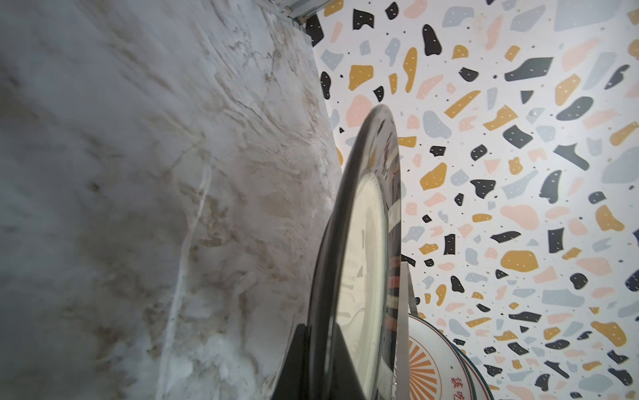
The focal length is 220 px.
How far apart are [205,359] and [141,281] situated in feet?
0.230

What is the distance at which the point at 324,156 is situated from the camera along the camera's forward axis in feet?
1.365

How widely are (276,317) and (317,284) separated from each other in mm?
181

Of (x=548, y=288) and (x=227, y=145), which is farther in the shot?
(x=548, y=288)

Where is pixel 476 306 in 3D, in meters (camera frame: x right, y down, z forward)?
(0.406, 0.225, 0.564)

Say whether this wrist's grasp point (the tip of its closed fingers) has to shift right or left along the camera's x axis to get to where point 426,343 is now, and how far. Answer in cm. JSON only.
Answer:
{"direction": "right", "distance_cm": 18.6}

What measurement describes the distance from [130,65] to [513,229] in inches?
25.08

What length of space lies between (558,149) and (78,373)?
2.094 ft

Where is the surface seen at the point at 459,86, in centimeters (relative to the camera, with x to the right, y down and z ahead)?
(26.2, -21.2, 40.8)

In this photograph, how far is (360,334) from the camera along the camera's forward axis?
0.607 feet

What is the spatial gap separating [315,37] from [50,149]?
0.477 metres

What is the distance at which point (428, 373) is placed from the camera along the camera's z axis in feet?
1.106

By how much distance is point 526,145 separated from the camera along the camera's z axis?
40.9 centimetres

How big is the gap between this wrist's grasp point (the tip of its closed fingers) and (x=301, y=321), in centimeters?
19.4

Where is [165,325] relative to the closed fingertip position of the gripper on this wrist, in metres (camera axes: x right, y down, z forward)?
(-0.092, 0.015, 0.044)

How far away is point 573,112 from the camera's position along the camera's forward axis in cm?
37.2

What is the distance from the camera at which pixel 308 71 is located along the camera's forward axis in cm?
39.4

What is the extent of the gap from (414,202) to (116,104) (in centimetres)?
52.0

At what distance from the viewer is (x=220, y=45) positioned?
21.1 centimetres

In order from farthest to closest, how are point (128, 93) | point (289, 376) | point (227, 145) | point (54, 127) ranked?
1. point (227, 145)
2. point (128, 93)
3. point (54, 127)
4. point (289, 376)

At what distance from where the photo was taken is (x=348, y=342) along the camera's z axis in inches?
6.63

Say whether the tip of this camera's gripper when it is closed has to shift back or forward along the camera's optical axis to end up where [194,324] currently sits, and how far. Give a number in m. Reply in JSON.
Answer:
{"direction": "forward", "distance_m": 0.060}

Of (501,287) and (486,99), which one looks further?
(501,287)

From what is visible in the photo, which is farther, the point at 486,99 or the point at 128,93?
the point at 486,99

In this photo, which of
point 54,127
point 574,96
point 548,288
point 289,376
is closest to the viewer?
point 289,376

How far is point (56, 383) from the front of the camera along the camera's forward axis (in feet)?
0.317

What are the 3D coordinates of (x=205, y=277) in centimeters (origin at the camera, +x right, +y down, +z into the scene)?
(-8.1, 4.6, 16.5)
